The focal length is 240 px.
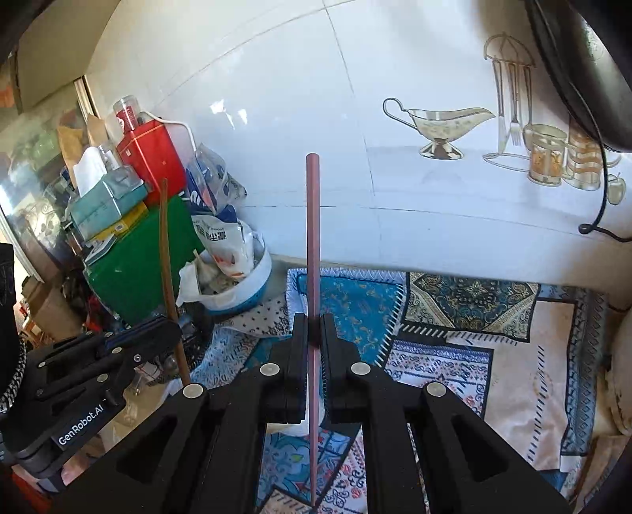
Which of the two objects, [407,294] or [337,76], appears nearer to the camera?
[337,76]

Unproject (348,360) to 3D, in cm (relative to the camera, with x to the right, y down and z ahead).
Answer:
(1.5, 3.7, 8.6)

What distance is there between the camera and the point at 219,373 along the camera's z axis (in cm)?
40.5

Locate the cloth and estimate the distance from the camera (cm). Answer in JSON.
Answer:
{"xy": [435, 356], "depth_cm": 31.8}

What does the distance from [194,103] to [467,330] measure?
62.9 cm

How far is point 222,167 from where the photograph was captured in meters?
0.365

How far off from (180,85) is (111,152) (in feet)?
0.921

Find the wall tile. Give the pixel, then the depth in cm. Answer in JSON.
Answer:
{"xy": [435, 126], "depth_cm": 22.5}

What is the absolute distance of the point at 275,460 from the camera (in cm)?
26.3

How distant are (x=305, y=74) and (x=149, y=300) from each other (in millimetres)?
518

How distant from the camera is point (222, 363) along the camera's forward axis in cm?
42.1

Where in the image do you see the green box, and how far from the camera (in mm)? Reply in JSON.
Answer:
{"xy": [130, 268], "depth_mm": 407}

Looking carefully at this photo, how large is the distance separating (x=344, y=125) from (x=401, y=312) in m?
0.315

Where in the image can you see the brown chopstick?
[166, 256]

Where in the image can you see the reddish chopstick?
(313, 237)

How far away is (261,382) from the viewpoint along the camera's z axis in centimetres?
7.1

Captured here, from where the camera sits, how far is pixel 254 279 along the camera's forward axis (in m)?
0.447

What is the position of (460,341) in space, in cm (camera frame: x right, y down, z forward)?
(24.0, 12.7, 31.8)

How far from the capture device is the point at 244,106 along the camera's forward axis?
32.1cm

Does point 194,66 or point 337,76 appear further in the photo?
point 194,66

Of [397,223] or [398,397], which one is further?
[397,223]

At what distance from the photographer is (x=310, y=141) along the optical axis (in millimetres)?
322
